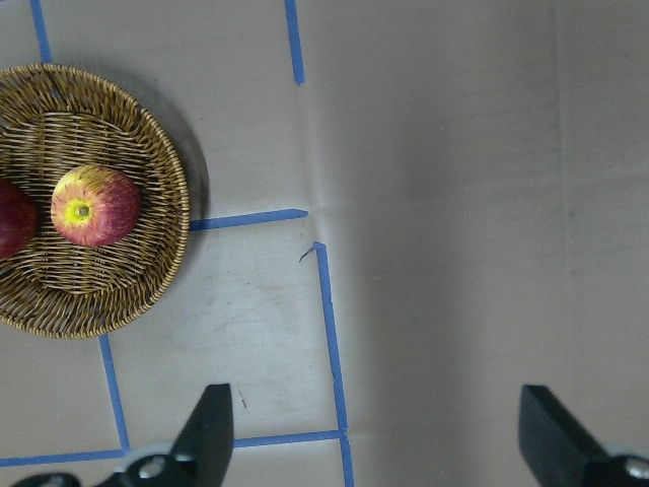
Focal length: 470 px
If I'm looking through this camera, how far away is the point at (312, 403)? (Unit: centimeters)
48.0 cm
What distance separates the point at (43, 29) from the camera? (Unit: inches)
17.2 in
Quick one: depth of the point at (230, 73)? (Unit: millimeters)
437 mm
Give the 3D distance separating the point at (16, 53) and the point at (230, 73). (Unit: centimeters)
20.4 cm
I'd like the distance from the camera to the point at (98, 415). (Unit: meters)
0.489 m
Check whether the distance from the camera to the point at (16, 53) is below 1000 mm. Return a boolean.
True
